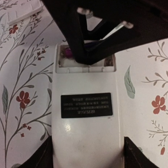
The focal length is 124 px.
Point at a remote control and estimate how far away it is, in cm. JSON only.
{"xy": [86, 140], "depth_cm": 7.8}
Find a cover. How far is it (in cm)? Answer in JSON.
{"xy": [24, 11], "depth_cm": 12.9}
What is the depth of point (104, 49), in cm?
8.3
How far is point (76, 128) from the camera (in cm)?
8.1
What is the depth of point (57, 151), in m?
0.076
